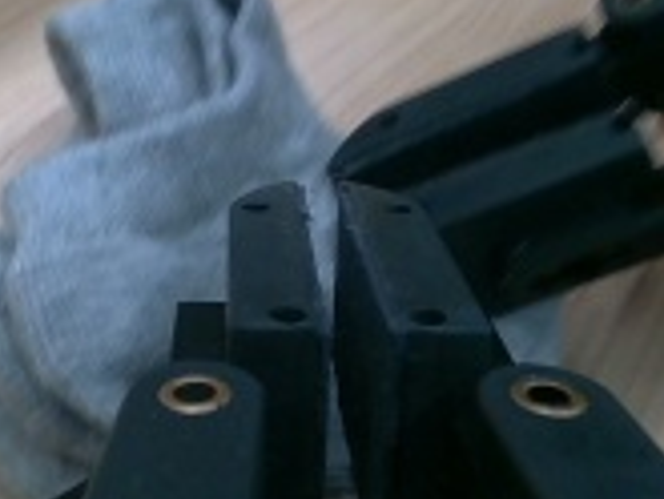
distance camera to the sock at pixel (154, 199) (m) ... 0.10
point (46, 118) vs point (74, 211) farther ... point (46, 118)
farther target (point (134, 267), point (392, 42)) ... point (392, 42)
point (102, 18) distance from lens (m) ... 0.11
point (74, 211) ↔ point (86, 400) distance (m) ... 0.02
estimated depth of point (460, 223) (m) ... 0.11
